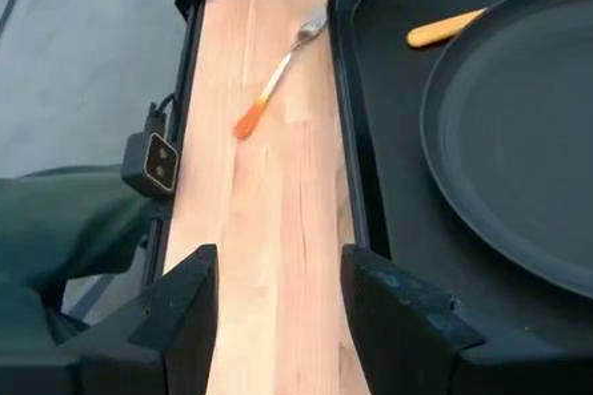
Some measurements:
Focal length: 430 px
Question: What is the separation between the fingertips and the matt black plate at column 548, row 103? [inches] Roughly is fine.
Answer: The distance from the fingertips to the matt black plate at column 548, row 103 is 12 inches.

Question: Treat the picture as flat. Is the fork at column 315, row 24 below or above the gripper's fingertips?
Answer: In the picture, the fork at column 315, row 24 is above the gripper's fingertips.

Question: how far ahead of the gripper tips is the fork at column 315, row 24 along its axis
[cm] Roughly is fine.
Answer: The along-axis distance from the fingertips to the fork at column 315, row 24 works out to 37 centimetres.

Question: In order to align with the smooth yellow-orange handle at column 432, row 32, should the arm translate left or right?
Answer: Compared with the jaws, the smooth yellow-orange handle at column 432, row 32 is off to the right.

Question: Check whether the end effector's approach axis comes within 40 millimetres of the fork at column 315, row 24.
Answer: No.

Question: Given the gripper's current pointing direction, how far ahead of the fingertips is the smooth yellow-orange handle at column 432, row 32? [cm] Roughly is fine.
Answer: Depth-wise, along the approach, the smooth yellow-orange handle at column 432, row 32 lies in front of the fingers by 30 centimetres.

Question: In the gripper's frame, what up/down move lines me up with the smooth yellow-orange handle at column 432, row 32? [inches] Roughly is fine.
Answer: In the tool frame, the vertical correction needed to align with the smooth yellow-orange handle at column 432, row 32 is 2 inches up.

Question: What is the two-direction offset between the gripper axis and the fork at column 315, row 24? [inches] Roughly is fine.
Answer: The sideways and vertical offset from the gripper's axis to the fork at column 315, row 24 is 2 inches right and 2 inches up.

